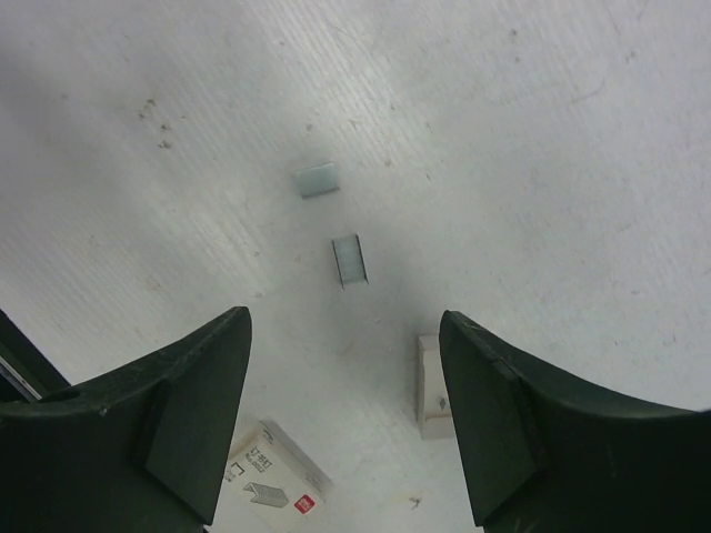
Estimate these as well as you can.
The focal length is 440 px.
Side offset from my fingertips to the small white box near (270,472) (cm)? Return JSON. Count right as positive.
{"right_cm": -3.9}
